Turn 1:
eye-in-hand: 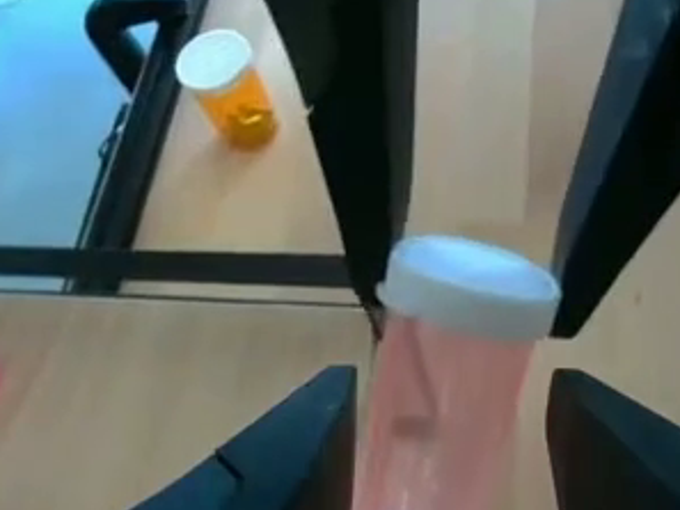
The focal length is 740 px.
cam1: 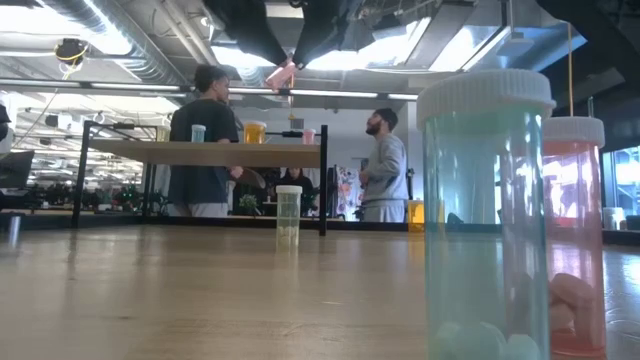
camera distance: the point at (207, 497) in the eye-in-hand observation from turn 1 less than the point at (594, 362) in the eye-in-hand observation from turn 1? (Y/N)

Y.

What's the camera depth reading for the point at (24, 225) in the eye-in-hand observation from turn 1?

Relative to the camera, the point at (24, 225) in the eye-in-hand observation from turn 1 sits at a depth of 5.6 feet.

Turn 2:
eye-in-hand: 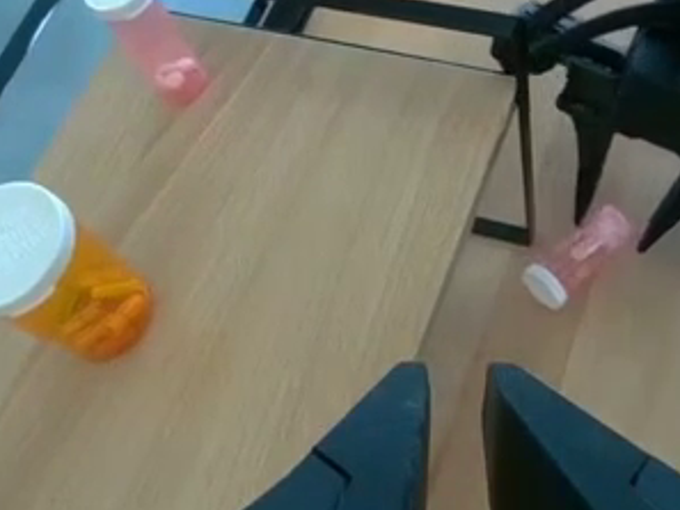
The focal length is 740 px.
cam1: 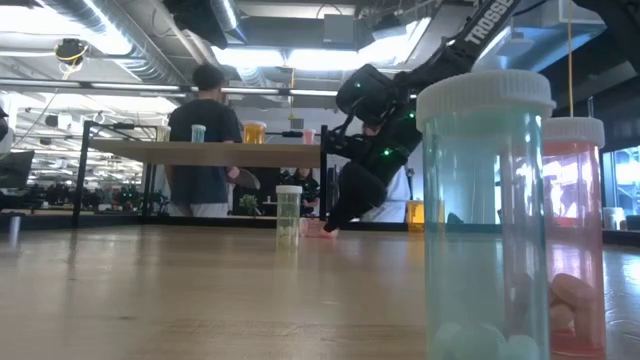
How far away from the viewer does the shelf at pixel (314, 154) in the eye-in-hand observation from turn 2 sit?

The camera is separated from the shelf at pixel (314, 154) in the eye-in-hand observation from turn 2 by 1.0 feet.

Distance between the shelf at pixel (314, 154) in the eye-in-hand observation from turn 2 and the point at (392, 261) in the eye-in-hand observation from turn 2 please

The distance from the shelf at pixel (314, 154) in the eye-in-hand observation from turn 2 to the point at (392, 261) in the eye-in-hand observation from turn 2 is 0.2 feet.

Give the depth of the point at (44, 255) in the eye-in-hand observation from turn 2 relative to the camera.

The image puts the point at (44, 255) in the eye-in-hand observation from turn 2 at a depth of 0.8 feet.

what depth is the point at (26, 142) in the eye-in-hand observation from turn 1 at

The distance between the lens and the point at (26, 142) in the eye-in-hand observation from turn 1 is 6.0 feet.

